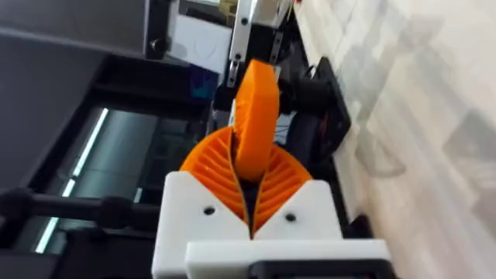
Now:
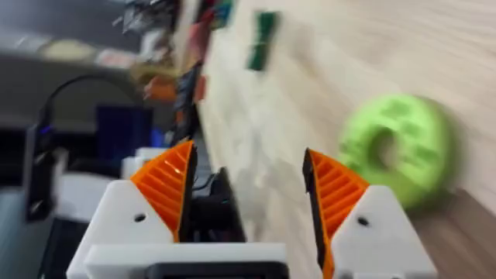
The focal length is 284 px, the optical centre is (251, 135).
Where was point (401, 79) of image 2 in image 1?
out of view
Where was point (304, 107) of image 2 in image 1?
out of view
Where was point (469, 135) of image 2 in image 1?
out of view
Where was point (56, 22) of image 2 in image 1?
out of view
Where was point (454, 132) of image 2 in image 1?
out of view
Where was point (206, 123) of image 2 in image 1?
[304, 27]
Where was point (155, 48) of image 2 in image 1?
out of view
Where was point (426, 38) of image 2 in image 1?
out of view
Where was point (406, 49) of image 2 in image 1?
out of view
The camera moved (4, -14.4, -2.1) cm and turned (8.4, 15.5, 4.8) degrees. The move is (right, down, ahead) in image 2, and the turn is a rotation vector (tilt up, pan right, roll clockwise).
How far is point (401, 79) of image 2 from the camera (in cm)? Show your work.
Match in image 1: out of view, so can't triangulate
Depth ≈ 22.8 cm
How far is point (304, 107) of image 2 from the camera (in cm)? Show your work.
Match in image 1: out of view, so can't triangulate
Depth ≈ 35.4 cm
